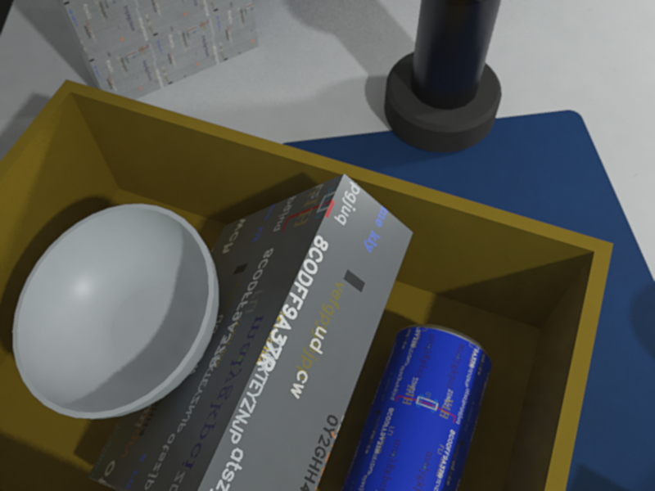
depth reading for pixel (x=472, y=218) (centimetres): 39.9
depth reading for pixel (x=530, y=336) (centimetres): 47.9
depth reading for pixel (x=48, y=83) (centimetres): 62.0
